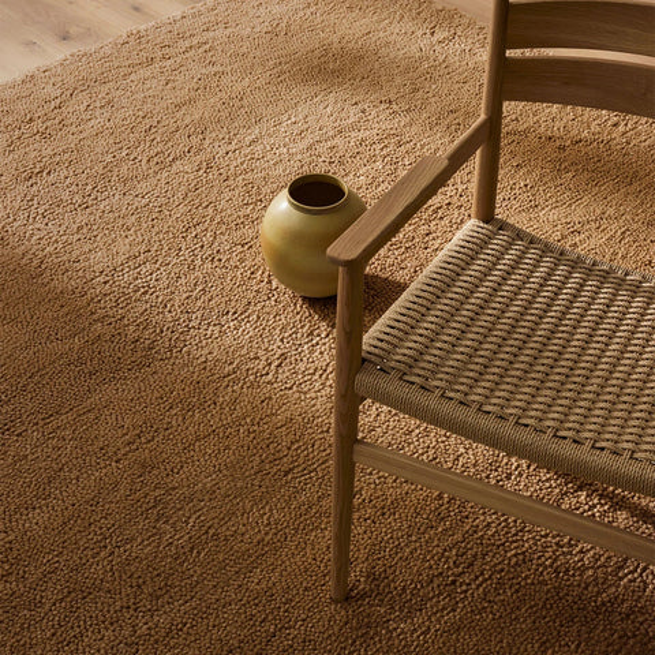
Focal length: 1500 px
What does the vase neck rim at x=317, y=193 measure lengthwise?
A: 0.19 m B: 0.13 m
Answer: B
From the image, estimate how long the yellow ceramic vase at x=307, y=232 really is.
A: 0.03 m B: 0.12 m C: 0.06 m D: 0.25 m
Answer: D
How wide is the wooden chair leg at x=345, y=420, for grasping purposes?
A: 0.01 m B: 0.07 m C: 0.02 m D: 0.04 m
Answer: D
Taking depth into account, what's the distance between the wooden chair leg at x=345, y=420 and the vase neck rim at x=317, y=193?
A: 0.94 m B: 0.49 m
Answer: A
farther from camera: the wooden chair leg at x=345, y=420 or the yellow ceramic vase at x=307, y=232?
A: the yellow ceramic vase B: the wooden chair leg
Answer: A
